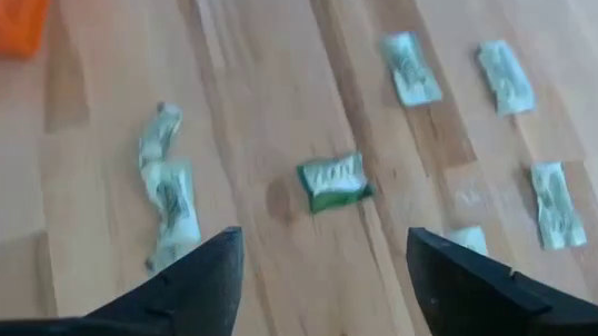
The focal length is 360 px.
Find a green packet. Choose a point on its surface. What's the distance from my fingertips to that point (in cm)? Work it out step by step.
Where the fingertips would meet: pixel (330, 240), depth ≈ 10.9 cm
Green packet: pixel (332, 178), depth ≈ 25.4 cm
Forward = object depth − fingertip depth = 25.4 − 10.9 = 14.5 cm
Right of the fingertips ≈ 1.6 cm
Down from the fingertips ≈ -1.9 cm
Straight-line distance = √(forward² + right² + down²) = √(14.5² + 1.6² + (-1.9)²) = 14.7 cm
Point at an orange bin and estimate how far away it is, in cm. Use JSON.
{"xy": [5, 32], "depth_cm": 22.4}
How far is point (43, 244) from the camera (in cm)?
23.6
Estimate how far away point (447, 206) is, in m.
0.260
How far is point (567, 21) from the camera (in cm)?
30.2
